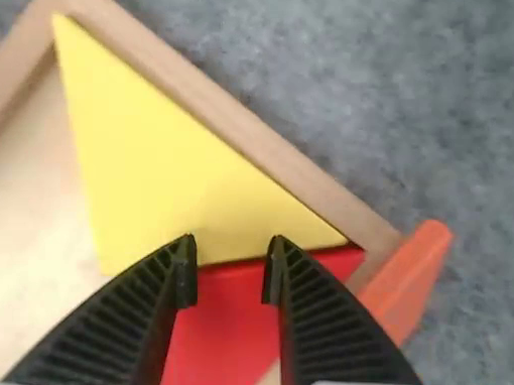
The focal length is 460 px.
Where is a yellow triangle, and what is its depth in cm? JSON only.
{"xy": [162, 179], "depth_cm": 12.5}
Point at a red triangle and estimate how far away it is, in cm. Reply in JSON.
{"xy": [225, 345], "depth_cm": 12.9}
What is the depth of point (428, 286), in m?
0.128
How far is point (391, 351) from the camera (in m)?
0.085
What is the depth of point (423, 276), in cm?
12.3
